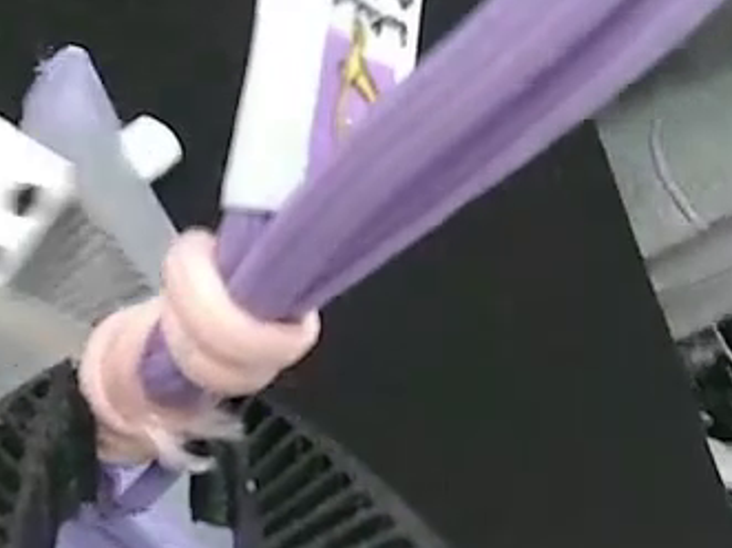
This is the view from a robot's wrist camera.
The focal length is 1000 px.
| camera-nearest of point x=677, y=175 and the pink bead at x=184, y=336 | pink bead at x=184, y=336 |
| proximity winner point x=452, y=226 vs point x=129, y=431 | point x=129, y=431 |
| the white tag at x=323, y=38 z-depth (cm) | 10 |
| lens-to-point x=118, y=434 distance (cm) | 12 |
